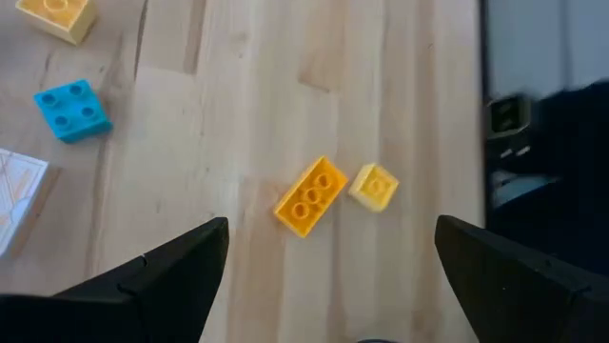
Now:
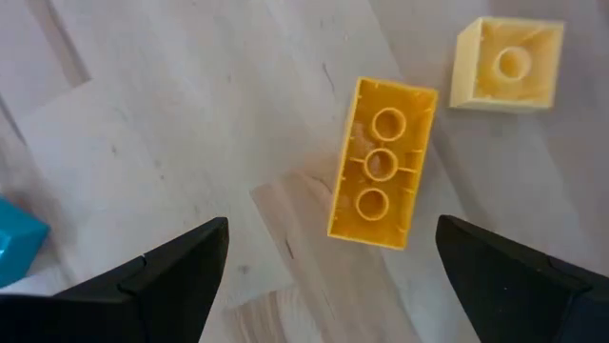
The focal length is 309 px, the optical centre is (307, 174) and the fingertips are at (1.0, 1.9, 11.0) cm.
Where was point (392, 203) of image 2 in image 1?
[309, 215]
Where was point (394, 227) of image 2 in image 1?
[305, 226]
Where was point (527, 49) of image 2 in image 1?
[384, 184]
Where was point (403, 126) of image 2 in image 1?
[329, 185]
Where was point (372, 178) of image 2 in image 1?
[306, 199]
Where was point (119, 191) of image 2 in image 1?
[170, 133]
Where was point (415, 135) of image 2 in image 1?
[331, 192]
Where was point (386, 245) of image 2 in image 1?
[297, 232]
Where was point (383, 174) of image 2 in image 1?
[311, 200]
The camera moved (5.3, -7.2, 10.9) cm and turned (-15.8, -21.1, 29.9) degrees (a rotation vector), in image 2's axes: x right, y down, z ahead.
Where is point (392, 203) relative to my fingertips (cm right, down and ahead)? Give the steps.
In image 1: (309, 215)
Lens distortion: small
Without the rotation = (309, 215) rotated by (15.8, 21.1, -29.9) degrees = (423, 94)
Parallax in y = 94 − 203 = -109 px
Pixels from centre = 94 − 174 = -80 px
Depth = (focal length × move down − pixels from centre × move ahead) ÷ parallax = (309 × (-7.2) − (-80) × 10.9) ÷ (-109) = (-2224.8 − (-872)) ÷ (-109) = -1352.8 ÷ (-109) = 12.4 cm
Right of the camera = (x − centre x) × depth ÷ focal length = (392 − 307) × 12.4 ÷ 309 = 3.4 cm
Down from the camera = (y − centre y) × depth ÷ focal length = (203 − 174) × 12.4 ÷ 309 = 1.2 cm
Offset = (right, down, depth) − fingertips = (3.4, 1.2, 12.4) − (1.0, 1.9, 11.0) = (2.4, -0.7, 1.4) cm
If I closed now, would that point be between the fingertips? no
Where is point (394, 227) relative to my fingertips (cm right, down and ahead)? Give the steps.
In image 1: (305, 226)
Lens distortion: small
Without the rotation = (305, 226) rotated by (15.8, 21.1, -29.9) degrees = (425, 106)
Parallax in y = 106 − 227 = -121 px
Pixels from centre = 106 − 174 = -68 px
Depth = (focal length × move down − pixels from centre × move ahead) ÷ parallax = (309 × (-7.2) − (-68) × 10.9) ÷ (-121) = (-2224.8 − (-741.2)) ÷ (-121) = -1483.6 ÷ (-121) = 12.3 cm
Right of the camera = (x − centre x) × depth ÷ focal length = (394 − 307) × 12.3 ÷ 309 = 3.5 cm
Down from the camera = (y − centre y) × depth ÷ focal length = (227 − 174) × 12.3 ÷ 309 = 2.1 cm
Offset = (right, down, depth) − fingertips = (3.5, 2.1, 12.3) − (1.0, 1.9, 11.0) = (2.5, 0.2, 1.3) cm
If I closed now, would that point be between the fingertips? maybe
